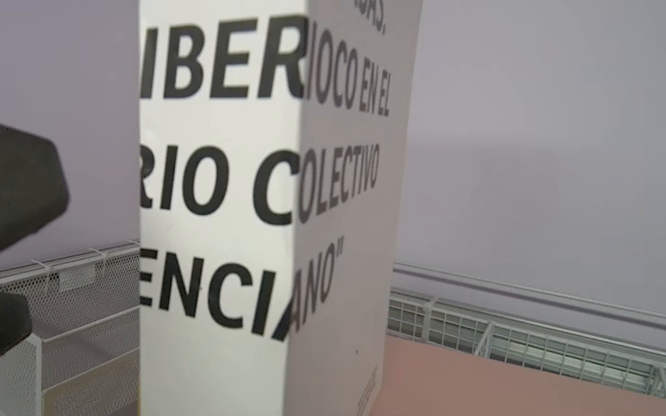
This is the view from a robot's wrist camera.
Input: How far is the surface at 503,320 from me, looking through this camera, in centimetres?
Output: Depth: 45.7 centimetres.
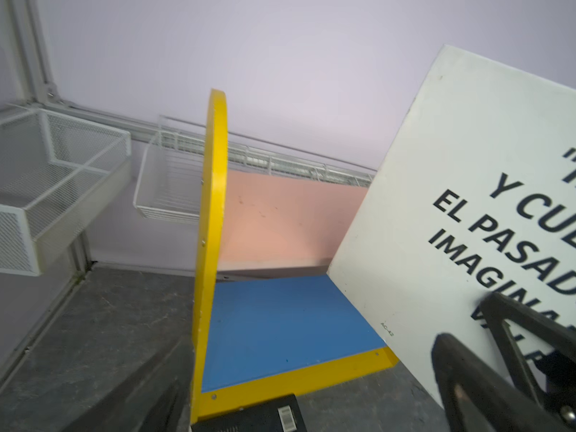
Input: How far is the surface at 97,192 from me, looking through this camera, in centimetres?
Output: Depth: 43.4 centimetres.
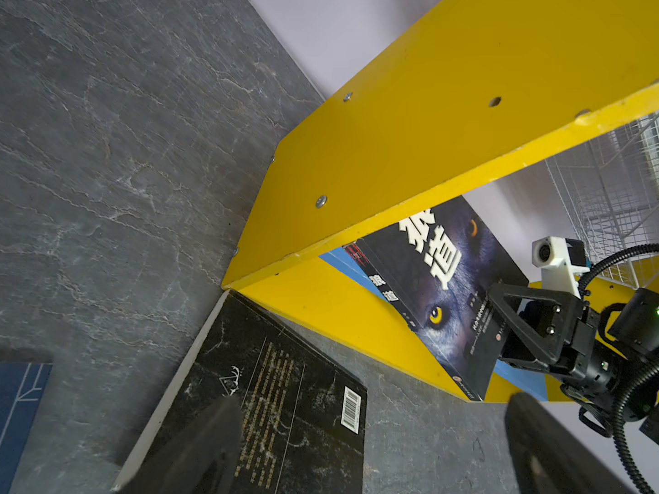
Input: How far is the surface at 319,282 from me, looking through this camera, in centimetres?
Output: Depth: 38.4 centimetres.
